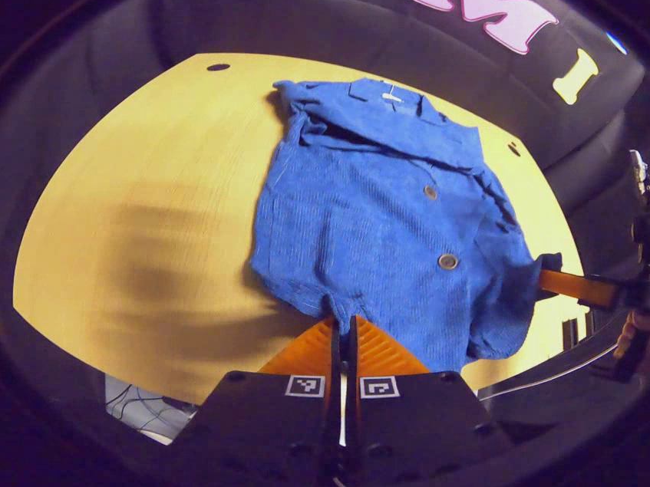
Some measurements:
farther from camera (the pale yellow wooden tabletop @ (159, 185) vs the surface at (437, 366)) - the pale yellow wooden tabletop @ (159, 185)
the surface at (506, 121) vs the surface at (307, 180) farther - the surface at (506, 121)
distance camera to the blue corduroy button-front garment @ (381, 223) - 10.3 inches
camera-to-surface at (489, 114) distance - 21.4 inches
measured depth of the surface at (423, 336) - 7.9 inches
the surface at (216, 164) behind the surface at (238, 327) (depth) - 2.9 inches
Distance (the blue corduroy button-front garment @ (381, 223), the surface at (238, 327)) - 7.3 inches
